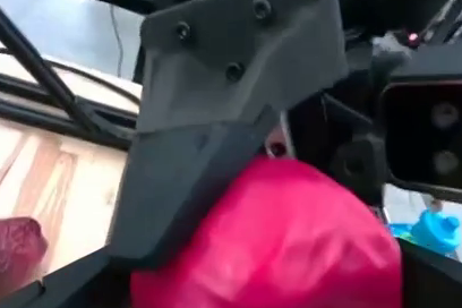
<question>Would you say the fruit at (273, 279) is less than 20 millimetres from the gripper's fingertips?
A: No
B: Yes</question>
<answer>A</answer>
